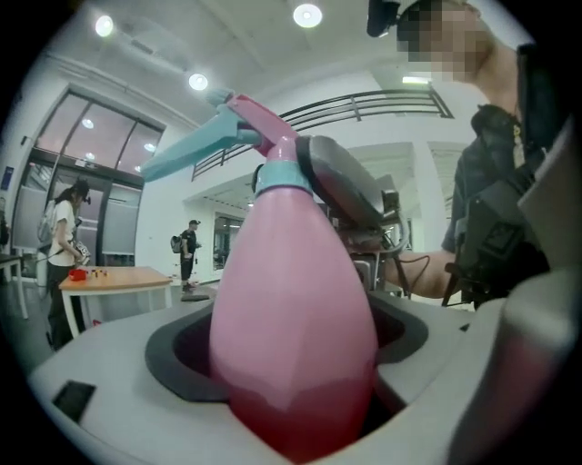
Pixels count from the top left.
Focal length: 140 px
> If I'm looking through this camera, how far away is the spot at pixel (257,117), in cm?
9.9 centimetres
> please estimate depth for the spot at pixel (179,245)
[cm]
221.7 centimetres
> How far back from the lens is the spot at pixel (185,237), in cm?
233.5 centimetres
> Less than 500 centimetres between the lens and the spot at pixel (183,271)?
yes
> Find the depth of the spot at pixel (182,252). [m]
2.243 metres
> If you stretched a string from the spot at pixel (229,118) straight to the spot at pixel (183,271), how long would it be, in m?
3.343 metres
